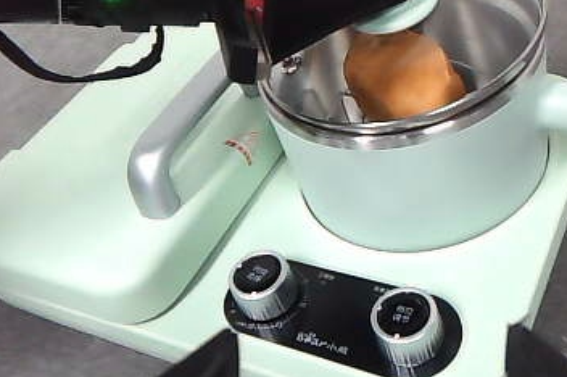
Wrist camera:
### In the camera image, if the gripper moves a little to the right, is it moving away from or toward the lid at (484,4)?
Toward.

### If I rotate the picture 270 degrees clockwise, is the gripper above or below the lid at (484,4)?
Below.

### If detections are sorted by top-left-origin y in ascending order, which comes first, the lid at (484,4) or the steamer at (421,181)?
The lid.

